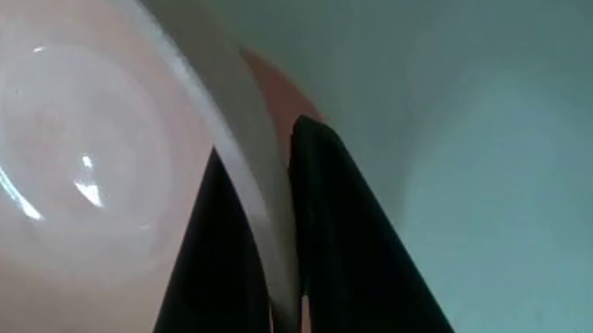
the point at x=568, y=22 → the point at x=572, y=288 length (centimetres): 8.0
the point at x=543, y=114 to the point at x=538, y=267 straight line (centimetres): 4.4
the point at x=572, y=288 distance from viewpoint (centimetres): 16.1
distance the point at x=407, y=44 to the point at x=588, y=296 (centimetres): 8.8
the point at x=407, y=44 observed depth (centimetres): 18.9
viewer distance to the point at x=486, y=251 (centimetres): 16.8
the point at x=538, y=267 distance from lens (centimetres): 16.4
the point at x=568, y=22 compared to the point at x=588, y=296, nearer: point at x=588, y=296
